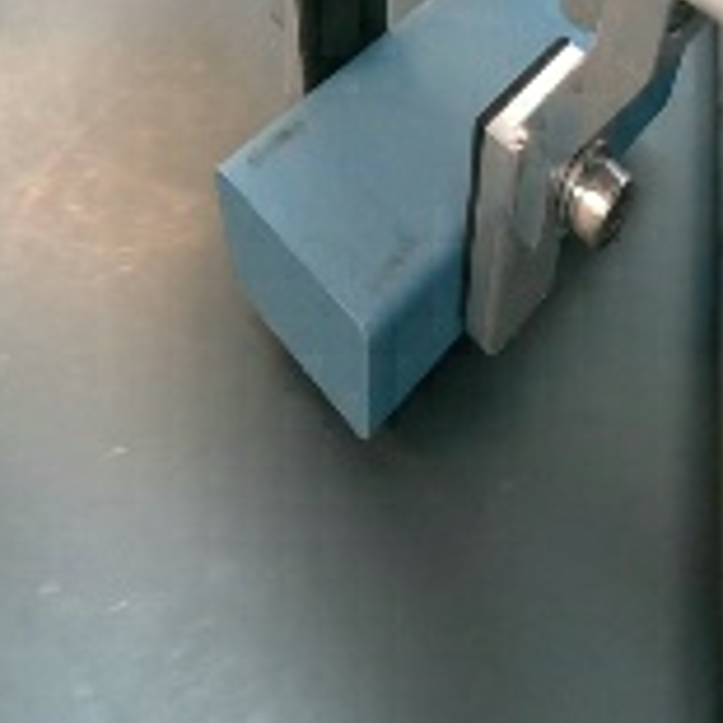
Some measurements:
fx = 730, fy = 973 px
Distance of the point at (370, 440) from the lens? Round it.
roughly 0.15 metres
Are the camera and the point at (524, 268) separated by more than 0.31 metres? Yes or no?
no
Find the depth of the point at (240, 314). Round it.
roughly 0.16 metres
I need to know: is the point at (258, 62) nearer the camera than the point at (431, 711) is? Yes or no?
no
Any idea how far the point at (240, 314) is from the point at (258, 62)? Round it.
roughly 0.06 metres
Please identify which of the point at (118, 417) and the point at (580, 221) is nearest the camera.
the point at (580, 221)
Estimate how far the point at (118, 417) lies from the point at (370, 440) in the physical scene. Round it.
roughly 0.05 metres
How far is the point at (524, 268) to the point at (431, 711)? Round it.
roughly 0.06 metres
